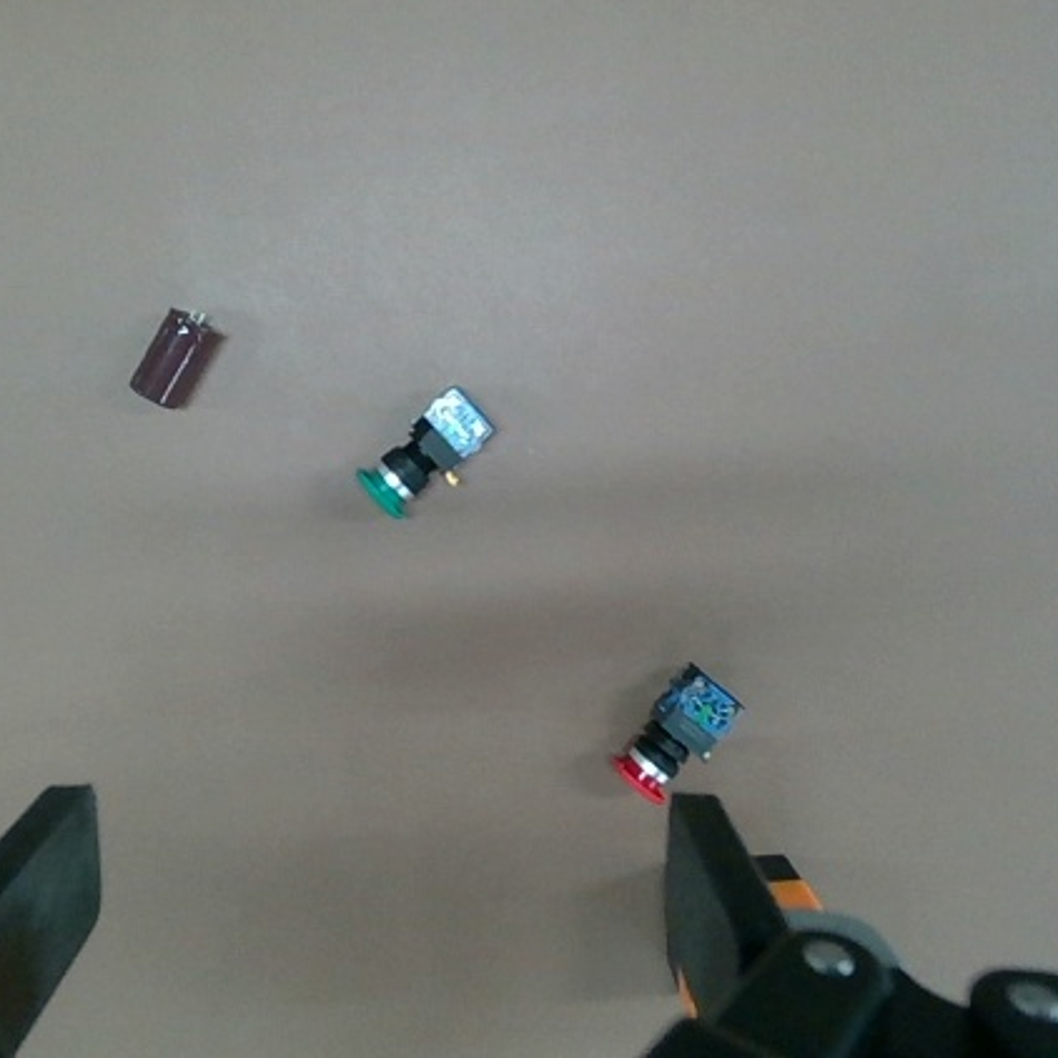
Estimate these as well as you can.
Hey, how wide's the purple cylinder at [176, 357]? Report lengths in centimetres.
around 3.4 centimetres
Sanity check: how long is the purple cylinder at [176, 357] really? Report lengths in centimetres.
around 5.6 centimetres
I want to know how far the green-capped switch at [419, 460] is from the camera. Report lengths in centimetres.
around 54.9 centimetres
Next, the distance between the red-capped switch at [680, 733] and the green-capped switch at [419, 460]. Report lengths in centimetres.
around 21.8 centimetres
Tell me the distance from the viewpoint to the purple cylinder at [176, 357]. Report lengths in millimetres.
around 541 millimetres
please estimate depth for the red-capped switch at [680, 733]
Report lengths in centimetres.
around 56.0 centimetres
